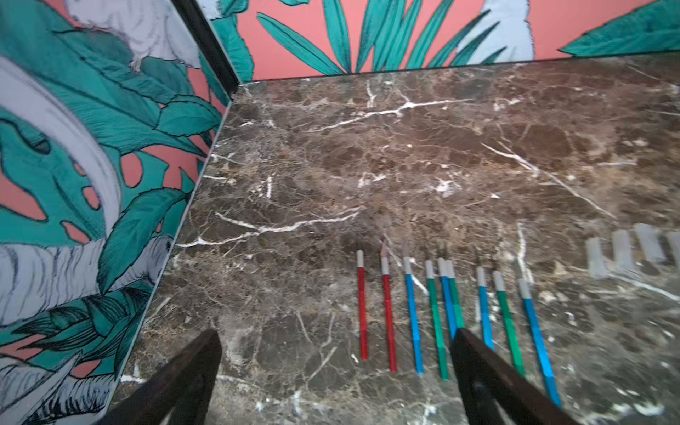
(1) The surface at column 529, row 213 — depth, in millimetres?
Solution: Close to 305 millimetres.
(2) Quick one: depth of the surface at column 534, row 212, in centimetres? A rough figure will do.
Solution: Estimated at 30 centimetres.
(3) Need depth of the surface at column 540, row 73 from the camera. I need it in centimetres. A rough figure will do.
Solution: I'd estimate 40 centimetres.
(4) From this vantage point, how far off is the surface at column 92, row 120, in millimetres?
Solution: It's roughly 301 millimetres from the lens.
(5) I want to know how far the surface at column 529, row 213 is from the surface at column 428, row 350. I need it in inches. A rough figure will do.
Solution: Estimated: 8 inches.
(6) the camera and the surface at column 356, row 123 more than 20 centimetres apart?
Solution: yes
